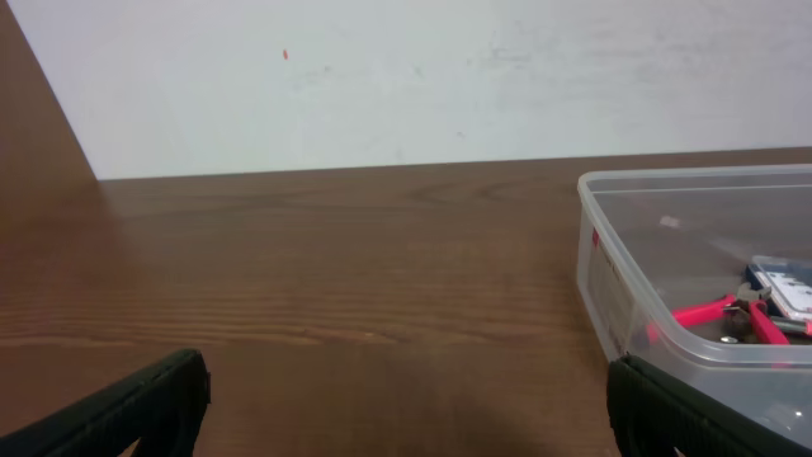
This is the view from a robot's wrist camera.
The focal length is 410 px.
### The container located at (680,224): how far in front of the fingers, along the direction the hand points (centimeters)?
23.2 cm

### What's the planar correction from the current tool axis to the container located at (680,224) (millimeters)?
222 mm right; 71 mm down

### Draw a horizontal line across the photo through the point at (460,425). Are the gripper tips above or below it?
above

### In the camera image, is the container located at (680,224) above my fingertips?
yes

